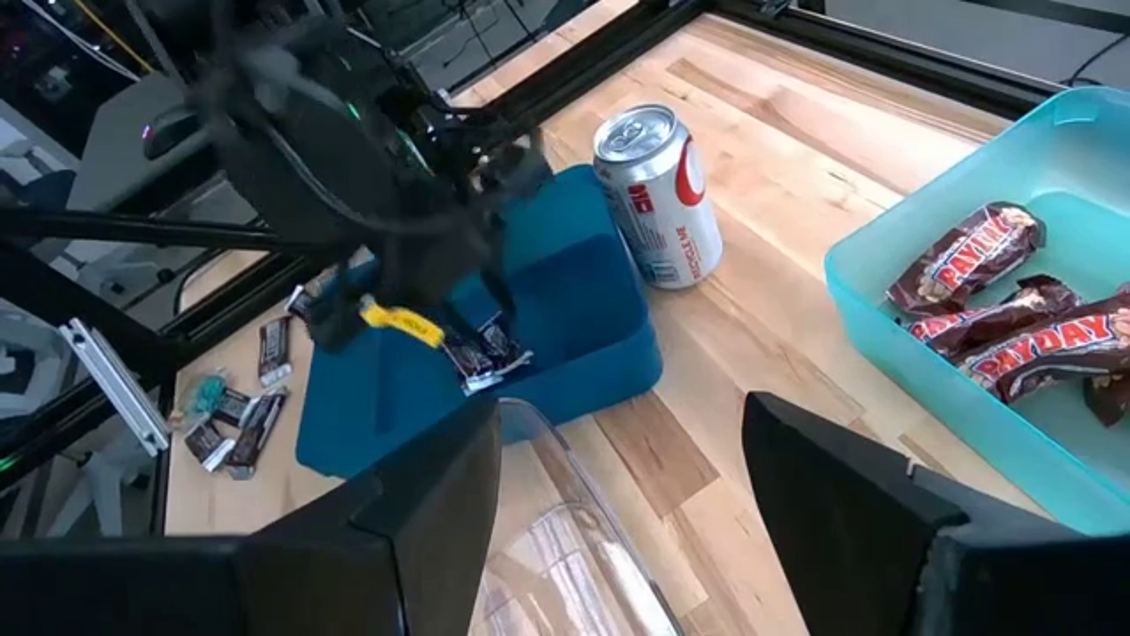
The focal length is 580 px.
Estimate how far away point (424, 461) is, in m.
0.076
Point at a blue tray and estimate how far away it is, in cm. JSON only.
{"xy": [382, 389], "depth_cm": 48.5}
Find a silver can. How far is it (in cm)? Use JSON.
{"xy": [648, 170], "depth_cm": 34.2}
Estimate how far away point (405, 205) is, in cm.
27.5
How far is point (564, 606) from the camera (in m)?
0.321
